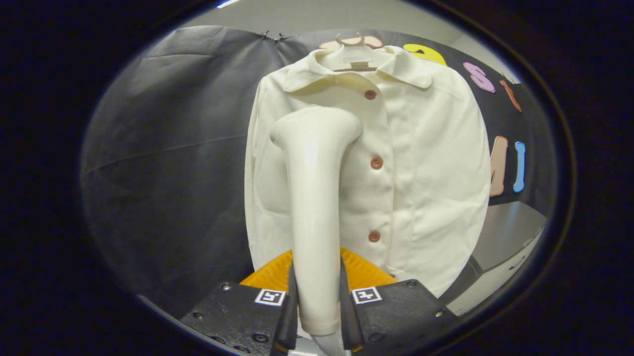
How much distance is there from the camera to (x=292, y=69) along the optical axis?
199 millimetres

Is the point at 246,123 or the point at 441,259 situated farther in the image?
the point at 246,123

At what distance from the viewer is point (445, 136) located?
0.490ft

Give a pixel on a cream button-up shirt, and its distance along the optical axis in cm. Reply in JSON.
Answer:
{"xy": [420, 163], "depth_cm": 16.5}

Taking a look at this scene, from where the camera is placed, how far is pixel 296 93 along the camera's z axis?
198mm

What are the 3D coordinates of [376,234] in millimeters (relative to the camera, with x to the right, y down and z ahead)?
(68, 71, 183)

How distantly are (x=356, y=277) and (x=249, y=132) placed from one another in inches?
10.70

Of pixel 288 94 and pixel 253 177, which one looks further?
pixel 253 177

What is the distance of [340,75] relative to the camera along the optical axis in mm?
167

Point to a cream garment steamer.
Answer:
(314, 198)

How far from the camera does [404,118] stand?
0.163 metres

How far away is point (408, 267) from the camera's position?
17.1 centimetres

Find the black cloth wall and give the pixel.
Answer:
[173, 163]

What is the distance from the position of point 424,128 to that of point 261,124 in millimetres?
229

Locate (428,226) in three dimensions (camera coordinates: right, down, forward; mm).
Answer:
(133, 60, 165)

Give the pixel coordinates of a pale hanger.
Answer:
(352,55)

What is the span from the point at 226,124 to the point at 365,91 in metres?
0.383

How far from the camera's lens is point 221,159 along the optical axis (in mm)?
368

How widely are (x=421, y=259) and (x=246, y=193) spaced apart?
0.296 m

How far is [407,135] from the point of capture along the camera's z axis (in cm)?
16.5

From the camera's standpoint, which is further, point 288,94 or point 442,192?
point 288,94
